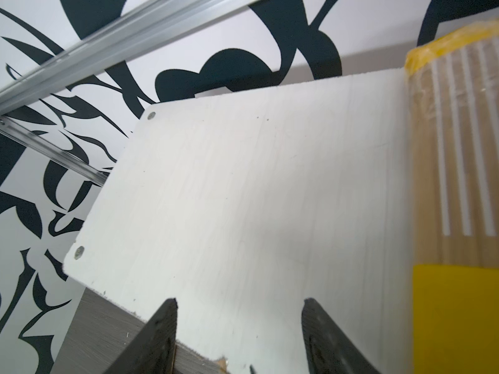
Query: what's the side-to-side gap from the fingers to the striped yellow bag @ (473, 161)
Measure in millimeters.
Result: right: 96
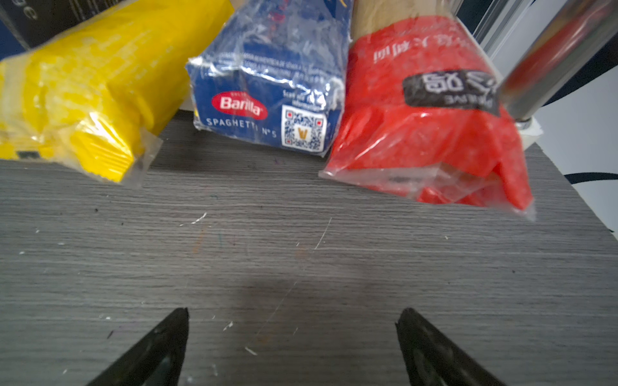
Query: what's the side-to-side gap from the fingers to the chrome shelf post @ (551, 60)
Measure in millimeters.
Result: right: 134
